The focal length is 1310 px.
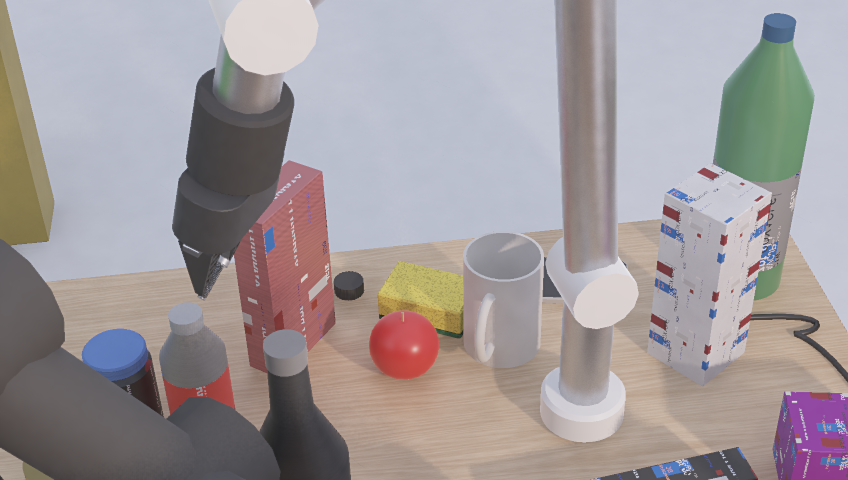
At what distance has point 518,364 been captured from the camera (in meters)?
1.319

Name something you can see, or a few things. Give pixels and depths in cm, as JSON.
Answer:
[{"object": "bottle", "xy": [768, 134], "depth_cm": 126.1}, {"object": "box", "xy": [707, 272], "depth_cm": 121.2}]

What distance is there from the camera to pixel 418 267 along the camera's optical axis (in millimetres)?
1392

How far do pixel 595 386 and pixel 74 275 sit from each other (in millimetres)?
1457

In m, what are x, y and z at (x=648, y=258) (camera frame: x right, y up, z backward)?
(0.249, -0.021, -1.451)

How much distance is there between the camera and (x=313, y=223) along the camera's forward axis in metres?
1.272

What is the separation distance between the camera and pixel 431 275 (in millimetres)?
1381

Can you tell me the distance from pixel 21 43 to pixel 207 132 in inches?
94.66

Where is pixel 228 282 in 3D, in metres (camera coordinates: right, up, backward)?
(-0.215, -0.047, -1.436)

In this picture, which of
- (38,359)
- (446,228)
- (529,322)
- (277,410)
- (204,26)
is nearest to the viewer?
(38,359)

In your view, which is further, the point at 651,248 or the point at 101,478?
the point at 651,248

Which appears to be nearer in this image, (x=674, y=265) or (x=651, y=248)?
(x=674, y=265)

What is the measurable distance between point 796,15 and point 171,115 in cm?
149.9

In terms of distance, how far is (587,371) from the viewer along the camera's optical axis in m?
1.197

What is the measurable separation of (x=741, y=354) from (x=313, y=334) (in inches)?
17.16

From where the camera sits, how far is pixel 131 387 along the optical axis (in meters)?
1.191

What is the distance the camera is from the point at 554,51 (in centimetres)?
303.2

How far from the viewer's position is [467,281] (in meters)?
1.278
